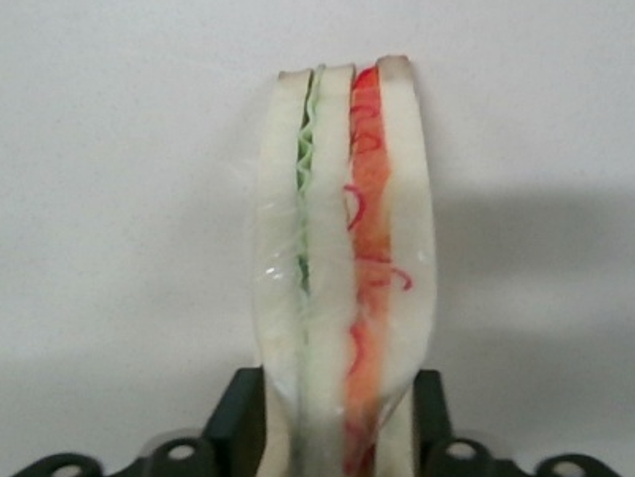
Can you tell how far the spot at column 13, row 286 is from the camera? 239 mm.
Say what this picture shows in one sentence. A wrapped sandwich with green and orange-red fillings sits between the black jaws of a gripper, against a plain pale surface.
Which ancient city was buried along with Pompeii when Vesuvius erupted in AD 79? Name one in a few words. Herculaneum
Check which of the spot at column 222, row 100 and the sandwich at column 346, row 273 is farther from the camera. The spot at column 222, row 100.
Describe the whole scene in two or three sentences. A sandwich in clear wrapping stands out against a plain whitish surface, with layers of white bread, a thin green filling and a thicker orange-red one. Two black gripper jaws reach in from the bottom edge, one on each side of it. A soft shadow falls across the surface on the right.
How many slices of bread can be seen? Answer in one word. Three
